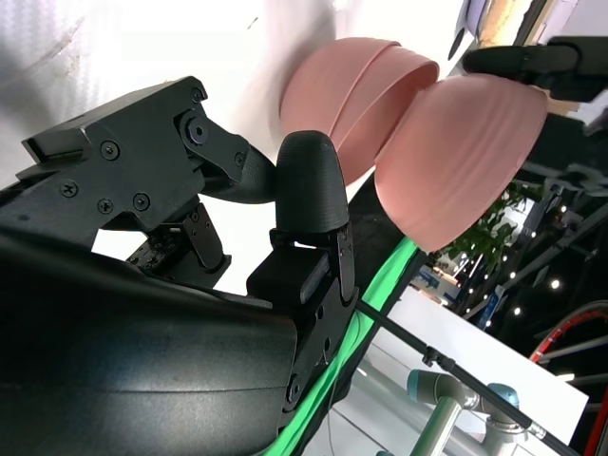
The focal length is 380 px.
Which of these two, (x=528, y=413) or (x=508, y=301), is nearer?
(x=528, y=413)

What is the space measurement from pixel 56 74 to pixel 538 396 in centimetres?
189.5

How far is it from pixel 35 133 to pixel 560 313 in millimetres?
4869

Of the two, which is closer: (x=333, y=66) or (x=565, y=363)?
(x=333, y=66)

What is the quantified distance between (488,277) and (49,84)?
16.504ft

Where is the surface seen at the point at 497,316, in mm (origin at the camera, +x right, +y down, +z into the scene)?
(2281, 1031, 4453)

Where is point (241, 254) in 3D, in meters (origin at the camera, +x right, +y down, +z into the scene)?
(-0.063, 0.023, 0.364)

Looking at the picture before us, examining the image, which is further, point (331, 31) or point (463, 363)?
point (463, 363)

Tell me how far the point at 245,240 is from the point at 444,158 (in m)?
0.198

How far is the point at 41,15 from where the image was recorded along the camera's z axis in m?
0.121

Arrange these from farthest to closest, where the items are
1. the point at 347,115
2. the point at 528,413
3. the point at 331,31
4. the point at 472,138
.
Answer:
the point at 528,413, the point at 331,31, the point at 347,115, the point at 472,138

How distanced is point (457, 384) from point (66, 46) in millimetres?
1310

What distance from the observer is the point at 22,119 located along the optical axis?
13.2 cm

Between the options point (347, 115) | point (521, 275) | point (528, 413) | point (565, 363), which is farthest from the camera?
point (521, 275)

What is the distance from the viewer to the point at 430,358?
73.6 centimetres

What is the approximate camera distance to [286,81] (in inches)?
10.89

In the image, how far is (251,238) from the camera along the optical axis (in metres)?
0.365

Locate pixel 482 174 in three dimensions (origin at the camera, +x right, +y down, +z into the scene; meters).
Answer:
(0.100, -0.032, 0.213)

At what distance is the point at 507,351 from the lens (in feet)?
5.298

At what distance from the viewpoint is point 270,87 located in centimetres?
26.2

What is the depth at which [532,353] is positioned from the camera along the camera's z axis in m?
3.825

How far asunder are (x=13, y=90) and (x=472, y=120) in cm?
21.7

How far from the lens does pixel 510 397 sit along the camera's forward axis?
4.059ft
